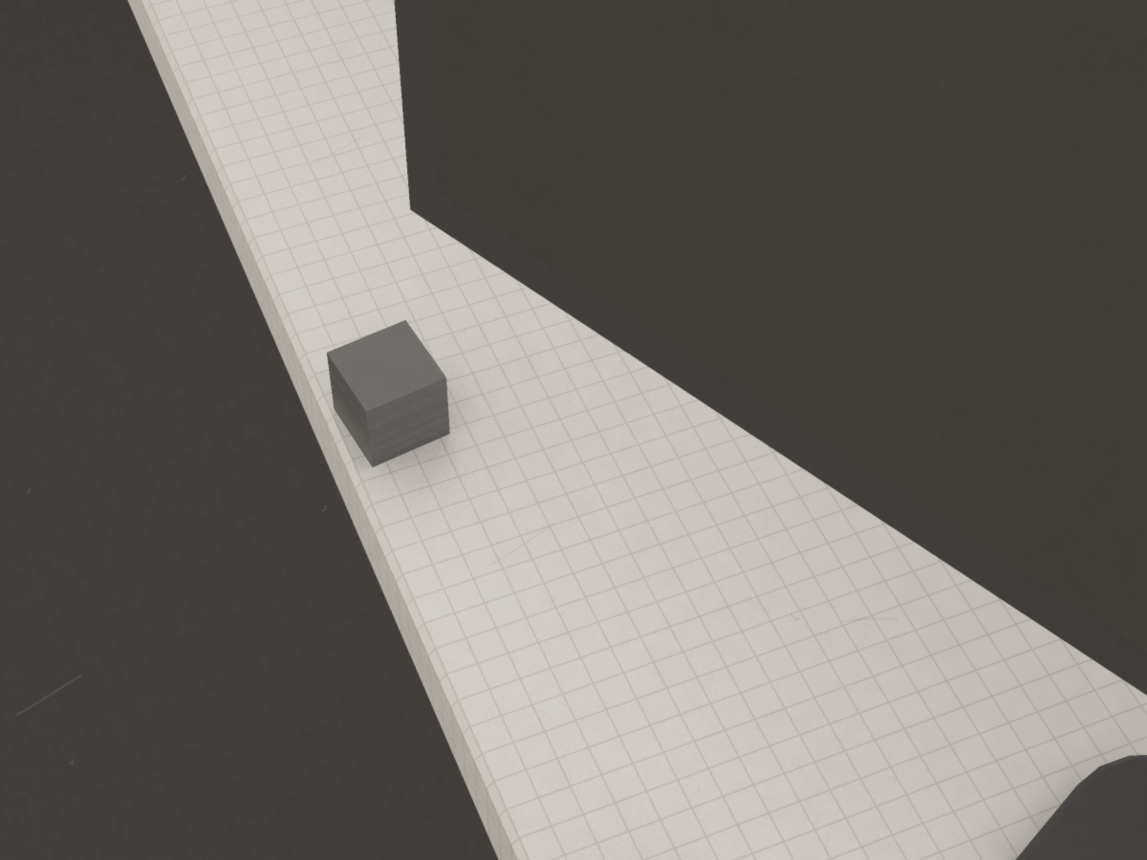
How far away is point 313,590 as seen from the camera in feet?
4.545

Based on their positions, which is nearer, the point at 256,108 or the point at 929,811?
the point at 929,811

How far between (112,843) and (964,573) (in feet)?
3.279

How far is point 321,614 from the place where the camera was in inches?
54.05

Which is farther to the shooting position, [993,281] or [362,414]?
[362,414]

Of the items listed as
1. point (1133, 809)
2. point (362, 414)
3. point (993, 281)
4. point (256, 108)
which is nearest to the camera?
point (993, 281)

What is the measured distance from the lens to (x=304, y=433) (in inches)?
57.88

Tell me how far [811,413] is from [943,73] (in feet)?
0.281

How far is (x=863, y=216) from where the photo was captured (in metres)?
0.319

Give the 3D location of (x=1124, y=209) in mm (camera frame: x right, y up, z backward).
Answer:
(75, 30, -281)

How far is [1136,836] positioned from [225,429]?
1.065 meters

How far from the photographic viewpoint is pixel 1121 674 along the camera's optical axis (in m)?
0.344

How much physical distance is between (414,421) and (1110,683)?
0.192 meters

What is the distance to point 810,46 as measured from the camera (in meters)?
0.304

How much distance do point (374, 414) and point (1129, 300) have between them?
286 mm

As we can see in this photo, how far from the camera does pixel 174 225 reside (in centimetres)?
159.9

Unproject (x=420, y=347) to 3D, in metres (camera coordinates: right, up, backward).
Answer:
(-0.041, 0.022, -0.556)

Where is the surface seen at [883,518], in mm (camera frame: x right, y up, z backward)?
(55, -16, -365)

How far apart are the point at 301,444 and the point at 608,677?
3.173ft

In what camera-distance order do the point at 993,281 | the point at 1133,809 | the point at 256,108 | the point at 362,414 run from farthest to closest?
1. the point at 256,108
2. the point at 362,414
3. the point at 1133,809
4. the point at 993,281

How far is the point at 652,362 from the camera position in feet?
1.266

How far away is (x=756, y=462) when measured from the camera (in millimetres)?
562
